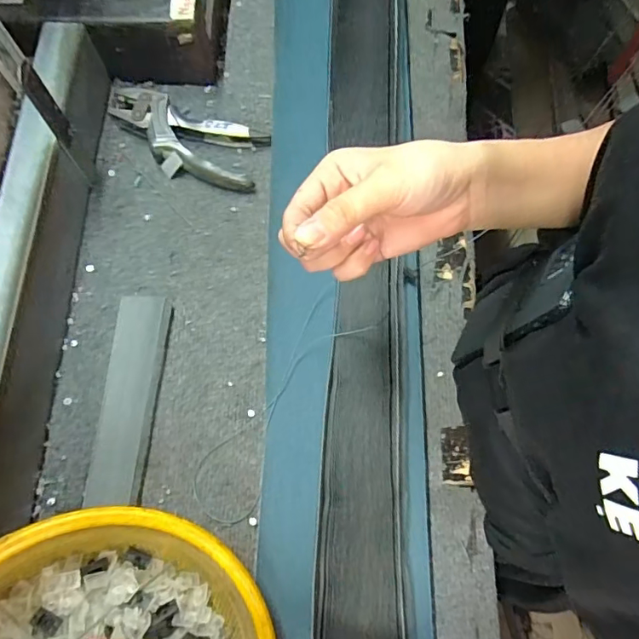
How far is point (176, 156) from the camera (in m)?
0.53
